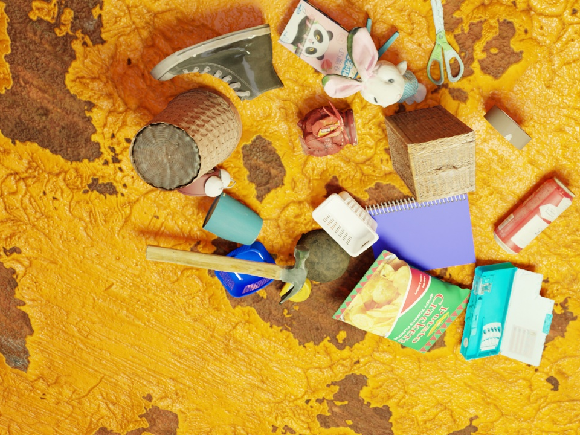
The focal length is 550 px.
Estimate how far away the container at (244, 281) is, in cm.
118.9
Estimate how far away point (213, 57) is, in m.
0.96
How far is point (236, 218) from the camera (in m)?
1.10
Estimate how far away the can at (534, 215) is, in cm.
110.6
